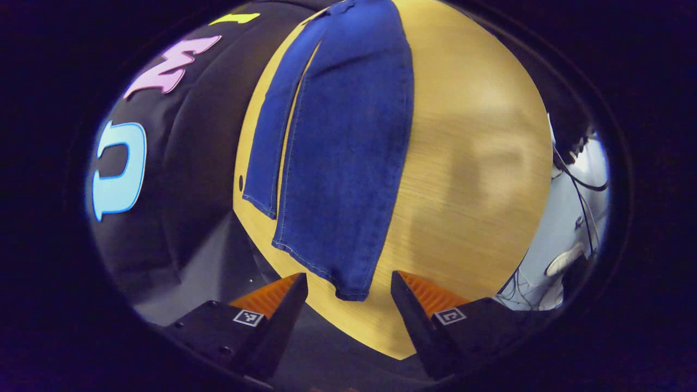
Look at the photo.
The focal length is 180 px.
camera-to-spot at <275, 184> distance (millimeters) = 280
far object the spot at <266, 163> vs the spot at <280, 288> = spot at <266, 163>
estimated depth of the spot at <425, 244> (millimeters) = 128
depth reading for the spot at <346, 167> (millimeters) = 178
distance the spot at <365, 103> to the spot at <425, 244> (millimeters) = 163
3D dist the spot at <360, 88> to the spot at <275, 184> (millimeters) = 216
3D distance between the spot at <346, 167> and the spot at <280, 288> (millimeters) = 141
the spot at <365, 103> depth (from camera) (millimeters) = 154
